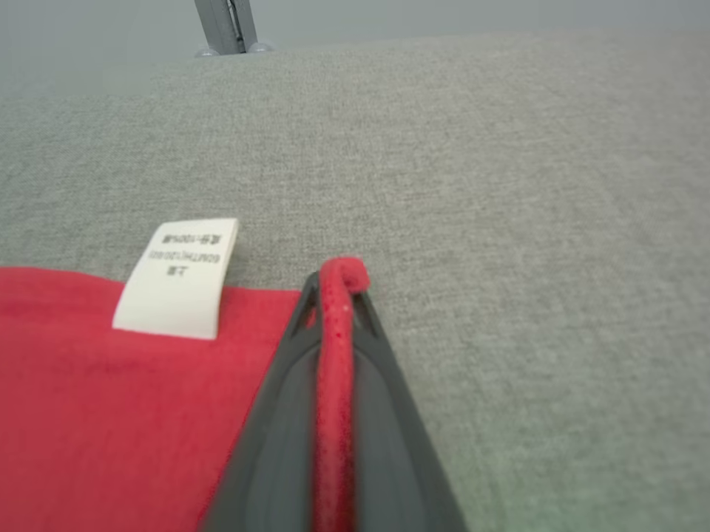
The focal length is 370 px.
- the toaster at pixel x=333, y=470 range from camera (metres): can't see any toaster
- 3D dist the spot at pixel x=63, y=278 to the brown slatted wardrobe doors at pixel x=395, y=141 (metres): not in view
- pixel of the garment: x=15, y=385
